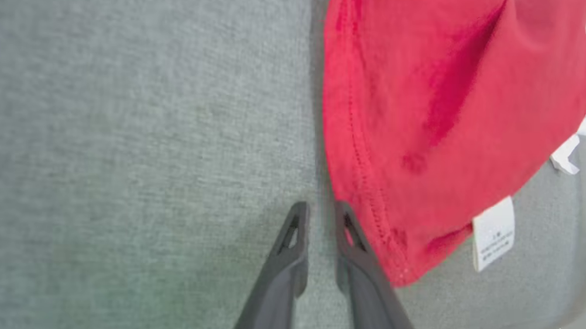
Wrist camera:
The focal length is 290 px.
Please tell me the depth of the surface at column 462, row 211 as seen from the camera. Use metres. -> 0.129 metres
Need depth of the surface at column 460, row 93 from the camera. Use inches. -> 5.2 inches
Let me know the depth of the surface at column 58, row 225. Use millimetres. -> 79 millimetres
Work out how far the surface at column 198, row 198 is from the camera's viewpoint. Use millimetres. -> 90 millimetres
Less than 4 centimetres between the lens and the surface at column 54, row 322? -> no
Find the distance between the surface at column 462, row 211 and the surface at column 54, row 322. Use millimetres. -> 155 millimetres
